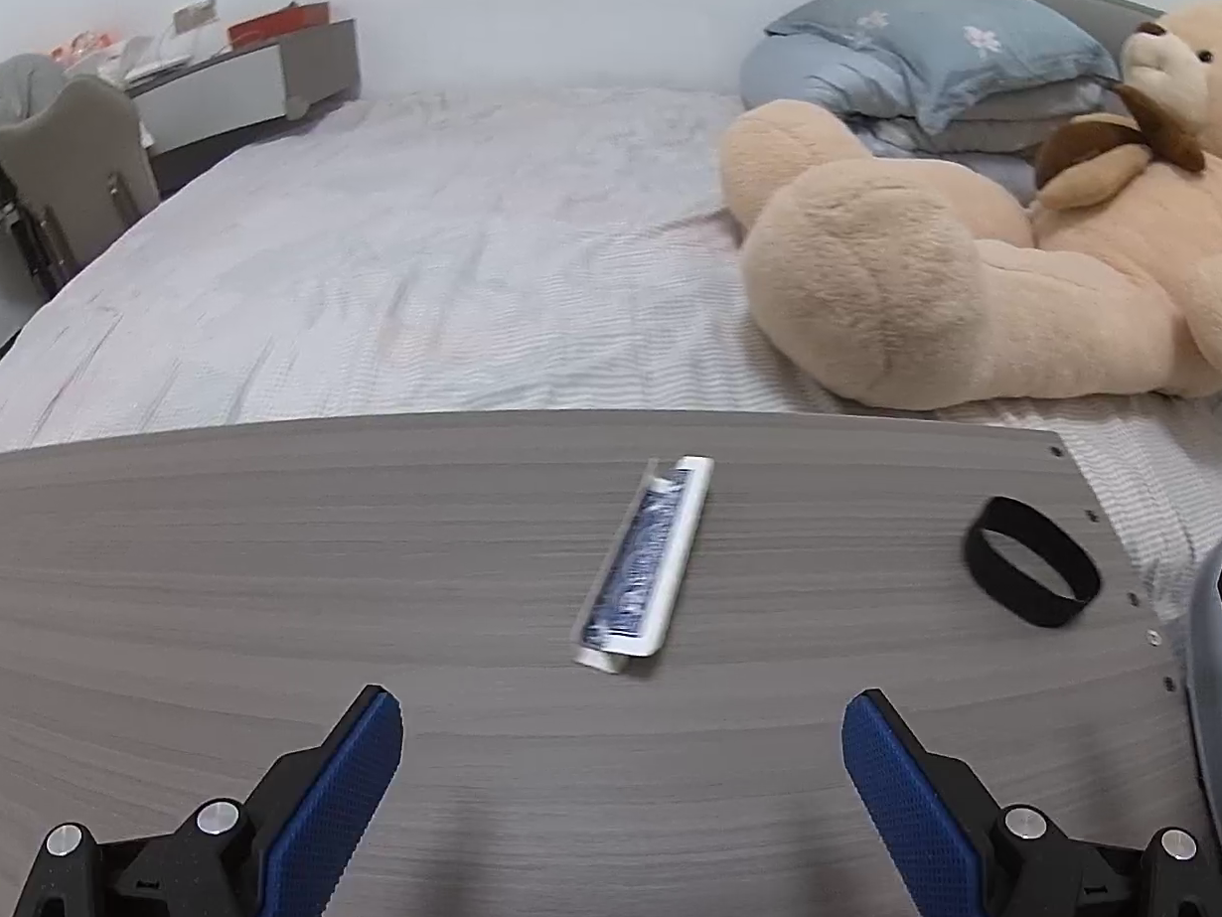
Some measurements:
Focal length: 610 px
[request] Identify the one closer to the camera: the bed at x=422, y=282 or the grey wooden table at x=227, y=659.
[reply] the grey wooden table
[request] What's the as-the-crow-flies distance from the flat blue-and-white wrapper at x=646, y=580 to the bed? Don't use digits.
[reply] four hundred seventy-eight millimetres
[request] What's the minimum gripper opening that fits around the flat blue-and-white wrapper? Don't use digits.
[reply] twenty-seven millimetres
[request] Is the flat blue-and-white wrapper nearer to the camera than the big tan teddy bear, or the other way round?
[reply] the flat blue-and-white wrapper
